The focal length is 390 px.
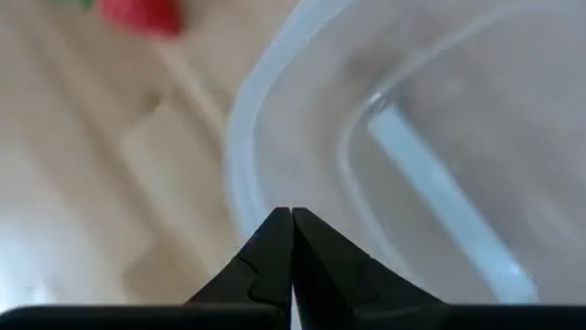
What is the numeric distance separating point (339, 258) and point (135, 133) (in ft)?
0.420

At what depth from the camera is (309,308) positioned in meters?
0.083

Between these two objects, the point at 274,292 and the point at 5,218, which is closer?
the point at 274,292

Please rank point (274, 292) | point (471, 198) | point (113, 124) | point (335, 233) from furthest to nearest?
1. point (113, 124)
2. point (471, 198)
3. point (335, 233)
4. point (274, 292)

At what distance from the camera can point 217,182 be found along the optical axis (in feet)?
0.542

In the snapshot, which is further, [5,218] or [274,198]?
[5,218]

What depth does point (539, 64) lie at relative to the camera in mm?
140

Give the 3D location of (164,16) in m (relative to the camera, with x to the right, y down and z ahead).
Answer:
(-0.053, -0.061, 0.155)

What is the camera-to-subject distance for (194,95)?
16.3cm

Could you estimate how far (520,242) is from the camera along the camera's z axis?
0.146 metres

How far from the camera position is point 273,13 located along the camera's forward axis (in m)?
0.154

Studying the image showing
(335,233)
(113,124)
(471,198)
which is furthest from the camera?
(113,124)

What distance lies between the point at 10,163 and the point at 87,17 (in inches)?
3.30

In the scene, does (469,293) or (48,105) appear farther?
(48,105)

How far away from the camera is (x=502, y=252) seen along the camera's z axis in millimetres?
148

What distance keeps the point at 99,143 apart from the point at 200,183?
53 mm

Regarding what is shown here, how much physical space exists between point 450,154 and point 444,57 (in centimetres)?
3.6

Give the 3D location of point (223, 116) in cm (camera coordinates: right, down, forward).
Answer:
(-3.0, -2.0, 16.2)

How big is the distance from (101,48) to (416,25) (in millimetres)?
134

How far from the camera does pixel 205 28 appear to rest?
15.9 centimetres

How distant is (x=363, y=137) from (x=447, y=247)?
2.05 inches

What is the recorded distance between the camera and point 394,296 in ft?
0.204

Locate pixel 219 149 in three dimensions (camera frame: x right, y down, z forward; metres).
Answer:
(-0.031, -0.006, 0.164)
